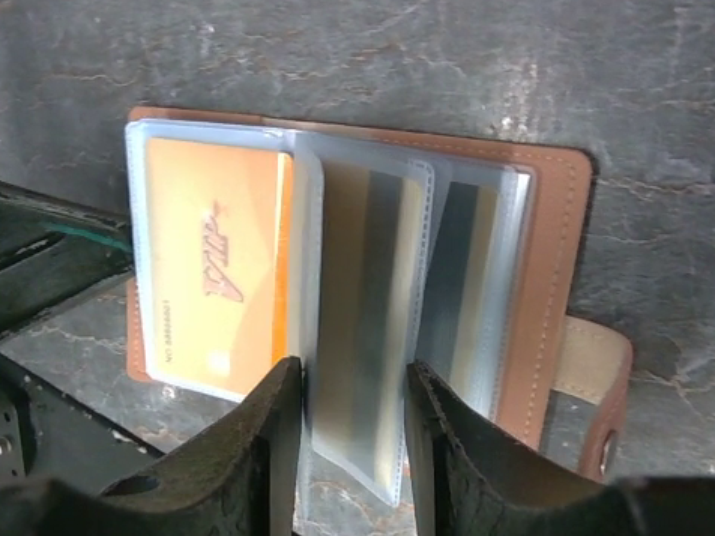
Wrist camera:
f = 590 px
The distance separating the surface at (394,295) and the orange credit card seen at (214,295) is roughly 72 millimetres.
Depth-wise, the surface at (196,311) exceeds the surface at (394,295) by 46 millimetres.
From where the picture was taken, the orange credit card seen at (214,295) is about 200 millimetres away.
A string stretched from the surface at (155,361) to the surface at (68,302) would measure 37 millimetres.
From the lens, the surface at (68,302) is about 209 millimetres away.
The real-world distance between the surface at (196,311) and the surface at (520,482) is approximately 153 millimetres.
The segment joining the surface at (646,236) and the surface at (499,388) has a length of 56 millimetres.
